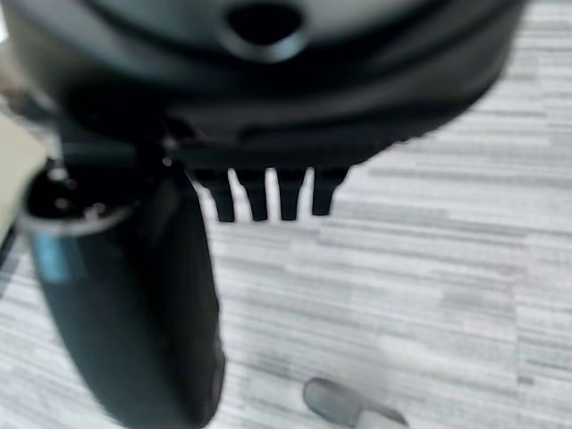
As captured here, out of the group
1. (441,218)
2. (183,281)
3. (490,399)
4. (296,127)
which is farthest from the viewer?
(441,218)

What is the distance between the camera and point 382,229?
644 mm

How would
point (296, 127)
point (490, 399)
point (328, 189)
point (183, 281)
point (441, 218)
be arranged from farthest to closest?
1. point (441, 218)
2. point (490, 399)
3. point (328, 189)
4. point (183, 281)
5. point (296, 127)

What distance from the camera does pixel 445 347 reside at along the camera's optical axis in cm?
53.0

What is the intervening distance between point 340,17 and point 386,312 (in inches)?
24.11

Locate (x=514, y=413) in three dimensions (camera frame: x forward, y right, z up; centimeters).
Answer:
(47.5, 41.2, -34.1)

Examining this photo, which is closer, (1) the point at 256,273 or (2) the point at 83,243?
(2) the point at 83,243

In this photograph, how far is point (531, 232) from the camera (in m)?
0.569

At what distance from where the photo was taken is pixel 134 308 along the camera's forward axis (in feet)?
0.255

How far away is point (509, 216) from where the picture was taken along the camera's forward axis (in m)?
0.591

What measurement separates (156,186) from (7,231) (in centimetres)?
112.0

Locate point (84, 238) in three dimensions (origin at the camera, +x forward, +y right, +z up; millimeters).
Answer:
(65, -49, -3)

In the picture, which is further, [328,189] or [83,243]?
[328,189]

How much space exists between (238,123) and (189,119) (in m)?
0.011

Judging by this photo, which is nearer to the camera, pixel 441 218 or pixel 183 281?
pixel 183 281

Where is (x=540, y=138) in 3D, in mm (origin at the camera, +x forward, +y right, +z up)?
(638, 610, 205)

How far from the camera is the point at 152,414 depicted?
0.312ft

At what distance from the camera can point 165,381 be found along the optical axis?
0.298 feet

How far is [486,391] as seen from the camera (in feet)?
1.625

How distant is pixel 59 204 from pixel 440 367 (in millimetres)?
642

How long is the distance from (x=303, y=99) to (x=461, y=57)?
0.031 meters

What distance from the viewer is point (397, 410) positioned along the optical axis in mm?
513

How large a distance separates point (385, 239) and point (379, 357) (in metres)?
0.256
